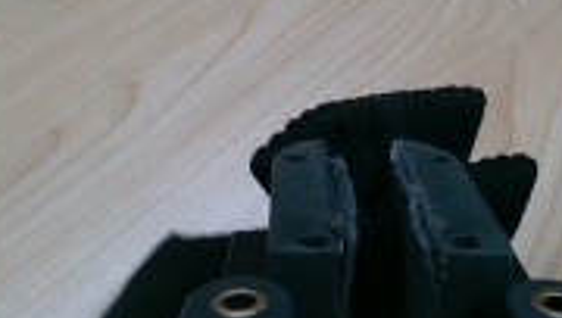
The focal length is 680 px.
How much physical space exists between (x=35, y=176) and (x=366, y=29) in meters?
0.146

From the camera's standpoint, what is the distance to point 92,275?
0.200m

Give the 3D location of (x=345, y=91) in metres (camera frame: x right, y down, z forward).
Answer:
(0.025, -0.026, 0.261)

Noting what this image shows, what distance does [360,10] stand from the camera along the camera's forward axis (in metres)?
0.294

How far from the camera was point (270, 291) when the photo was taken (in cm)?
7.3

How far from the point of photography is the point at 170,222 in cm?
21.5

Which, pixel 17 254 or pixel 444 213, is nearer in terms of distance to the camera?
pixel 444 213

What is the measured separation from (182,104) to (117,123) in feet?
0.081

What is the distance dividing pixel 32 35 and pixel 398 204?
0.207m

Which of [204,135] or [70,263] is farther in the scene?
[204,135]

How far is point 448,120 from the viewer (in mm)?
135

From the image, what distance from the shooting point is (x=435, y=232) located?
0.082 metres

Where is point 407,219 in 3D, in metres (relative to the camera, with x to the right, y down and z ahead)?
(0.017, 0.008, 0.092)

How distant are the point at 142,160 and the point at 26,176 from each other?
37 millimetres

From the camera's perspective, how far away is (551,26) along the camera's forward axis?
0.301 meters

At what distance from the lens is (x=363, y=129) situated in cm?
12.5

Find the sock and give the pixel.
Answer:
(163,300)

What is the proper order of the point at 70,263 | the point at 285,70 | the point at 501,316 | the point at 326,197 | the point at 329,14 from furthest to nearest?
1. the point at 329,14
2. the point at 285,70
3. the point at 70,263
4. the point at 326,197
5. the point at 501,316
